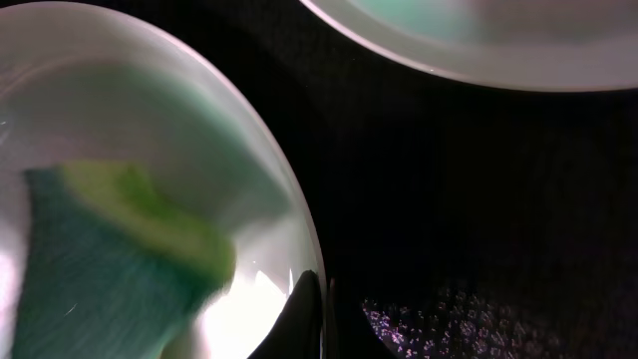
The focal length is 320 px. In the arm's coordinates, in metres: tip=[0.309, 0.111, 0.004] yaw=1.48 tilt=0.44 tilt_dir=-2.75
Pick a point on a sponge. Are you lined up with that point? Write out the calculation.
Sponge: at (111, 269)
Going straight down, the gripper lands at: (320, 287)
Error right in the image ≈ -0.079 m
Error up in the image ≈ -0.001 m
Image right, in the arm's axes = (cos(yaw), sin(yaw)) = (cos(1.48), sin(1.48)) = (0.091, 0.996)
Image up, in the arm's axes = (-sin(yaw), cos(yaw)) = (-0.996, 0.091)
Move = error right × image right + error up × image up = -0.079 × (0.091, 0.996) + (-0.001) × (-0.996, 0.091) = (-0.006, -0.079) m
Target = tip + move = (0.309, 0.111) + (-0.006, -0.079) = (0.303, 0.032) m
Distance to move = √((-0.006)² + (-0.079)²) = 0.079 m
Lined up (within 0.02 m)? 0.079 ≥ 0.02, so no
